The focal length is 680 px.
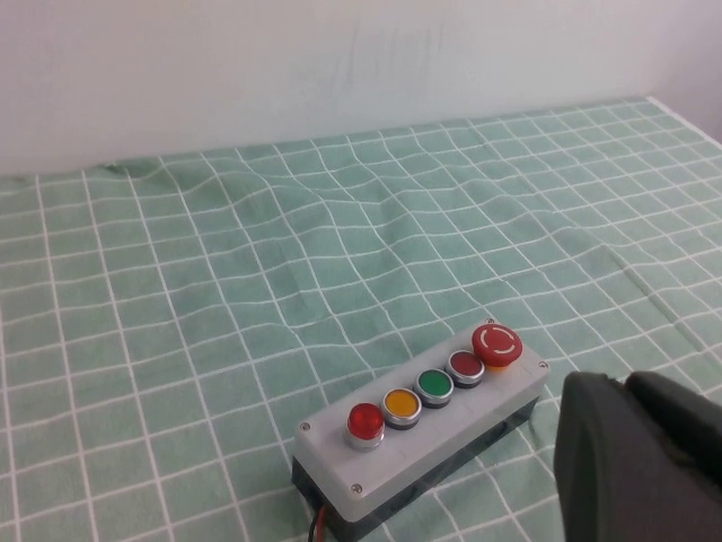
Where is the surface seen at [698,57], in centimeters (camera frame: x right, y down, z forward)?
(52.1, -33.6, 103.8)

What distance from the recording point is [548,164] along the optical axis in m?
0.873

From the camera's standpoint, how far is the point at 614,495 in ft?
0.260

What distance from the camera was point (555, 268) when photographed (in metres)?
0.723

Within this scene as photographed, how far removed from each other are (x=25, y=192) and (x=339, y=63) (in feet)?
1.232

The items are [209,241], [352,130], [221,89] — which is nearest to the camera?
[209,241]

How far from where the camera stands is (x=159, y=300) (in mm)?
636

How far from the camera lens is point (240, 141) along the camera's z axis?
2.711ft

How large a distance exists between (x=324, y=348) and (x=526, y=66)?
534 millimetres

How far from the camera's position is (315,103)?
83.0 centimetres

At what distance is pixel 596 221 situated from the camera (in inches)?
31.10

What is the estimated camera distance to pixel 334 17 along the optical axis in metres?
0.761

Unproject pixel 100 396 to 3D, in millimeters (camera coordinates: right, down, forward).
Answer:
(-203, 94, 553)

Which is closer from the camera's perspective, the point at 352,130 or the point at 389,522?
the point at 389,522

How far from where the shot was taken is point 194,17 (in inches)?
27.54

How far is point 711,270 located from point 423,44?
1.366ft

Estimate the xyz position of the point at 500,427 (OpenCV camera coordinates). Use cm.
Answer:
(11.5, 11.5, 53.6)

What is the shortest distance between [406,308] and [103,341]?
0.903 feet

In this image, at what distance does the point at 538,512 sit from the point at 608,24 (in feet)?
2.277

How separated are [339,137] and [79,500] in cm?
54.1

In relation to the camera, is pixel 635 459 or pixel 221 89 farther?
pixel 221 89

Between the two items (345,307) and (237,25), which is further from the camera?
(237,25)

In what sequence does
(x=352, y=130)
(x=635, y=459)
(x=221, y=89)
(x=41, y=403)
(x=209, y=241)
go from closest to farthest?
(x=635, y=459) < (x=41, y=403) < (x=209, y=241) < (x=221, y=89) < (x=352, y=130)
